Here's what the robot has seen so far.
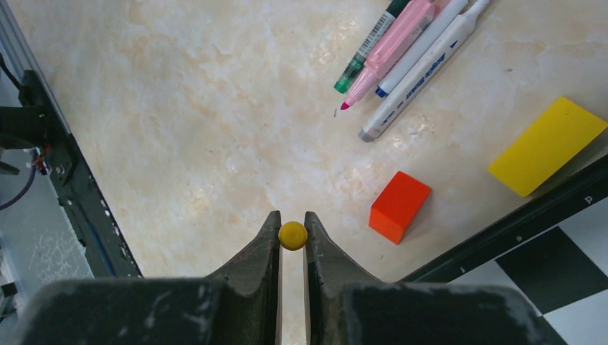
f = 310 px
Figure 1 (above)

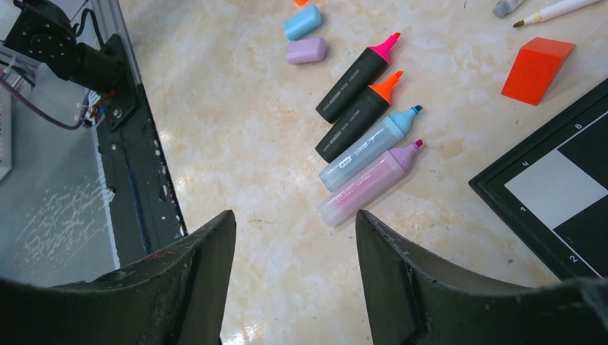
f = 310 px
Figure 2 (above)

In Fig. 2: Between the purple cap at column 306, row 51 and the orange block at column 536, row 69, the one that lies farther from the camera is the purple cap.
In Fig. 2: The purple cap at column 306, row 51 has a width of 2.3 centimetres.
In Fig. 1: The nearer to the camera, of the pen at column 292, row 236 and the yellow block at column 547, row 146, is the pen.
